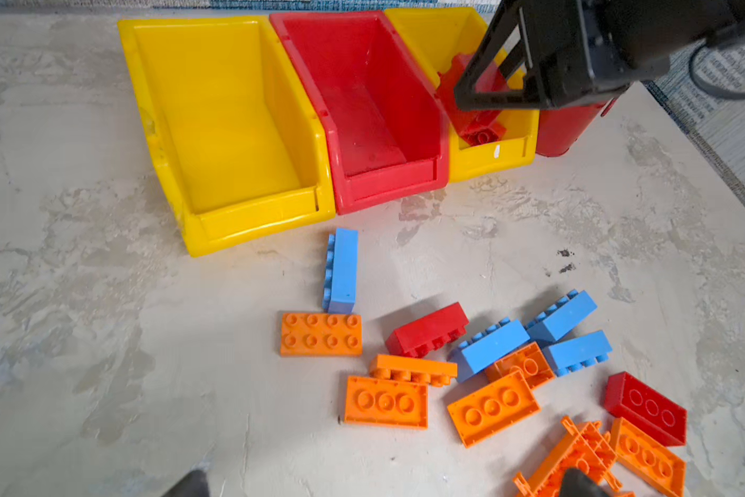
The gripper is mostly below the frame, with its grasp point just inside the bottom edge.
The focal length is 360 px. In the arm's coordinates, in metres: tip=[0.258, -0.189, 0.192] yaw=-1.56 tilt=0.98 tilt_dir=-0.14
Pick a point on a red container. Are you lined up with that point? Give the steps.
Red container: pixel (369, 91)
Where the gripper would land if lowered straight down: (322, 488)
Error right in the image ~ 0.025 m
Error up in the image ~ 0.386 m
Image right, in the arm's axes = (cos(yaw), sin(yaw)) = (cos(-1.56), sin(-1.56)) = (0.011, -1.000)
Image up, in the arm's axes = (-sin(yaw), cos(yaw)) = (1.000, 0.011)
Move = error right * image right + error up * image up = 0.025 * (0.011, -1.000) + 0.386 * (1.000, 0.011) = (0.386, -0.021) m
Goal = tip + move = (0.258, -0.189) + (0.386, -0.021) = (0.644, -0.210) m
Length of the move = sqrt(0.386**2 + (-0.021)**2) = 0.387 m
Lined up (within 0.02 m)? 0.387 >= 0.02, so no
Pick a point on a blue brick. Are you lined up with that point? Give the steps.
Blue brick: pixel (503, 337)
Where the gripper would land if lowered straight down: (322, 488)
Error right in the image ~ 0.139 m
Error up in the image ~ 0.103 m
Image right, in the arm's axes = (cos(yaw), sin(yaw)) = (cos(-1.56), sin(-1.56)) = (0.011, -1.000)
Image up, in the arm's axes = (-sin(yaw), cos(yaw)) = (1.000, 0.011)
Move = error right * image right + error up * image up = 0.139 * (0.011, -1.000) + 0.103 * (1.000, 0.011) = (0.105, -0.138) m
Goal = tip + move = (0.258, -0.189) + (0.105, -0.138) = (0.363, -0.327) m
Length of the move = sqrt(0.105**2 + (-0.138)**2) = 0.173 m
Lined up (within 0.02 m)? 0.173 >= 0.02, so no
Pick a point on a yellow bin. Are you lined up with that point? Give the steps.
Yellow bin: pixel (235, 137)
Where the gripper would land if lowered straight down: (322, 488)
Error right in the image ~ -0.107 m
Error up in the image ~ 0.287 m
Image right, in the arm's axes = (cos(yaw), sin(yaw)) = (cos(-1.56), sin(-1.56)) = (0.011, -1.000)
Image up, in the arm's axes = (-sin(yaw), cos(yaw)) = (1.000, 0.011)
Move = error right * image right + error up * image up = -0.107 * (0.011, -1.000) + 0.287 * (1.000, 0.011) = (0.286, 0.110) m
Goal = tip + move = (0.258, -0.189) + (0.286, 0.110) = (0.544, -0.079) m
Length of the move = sqrt(0.286**2 + 0.110**2) = 0.306 m
Lined up (within 0.02 m)? 0.306 >= 0.02, so no
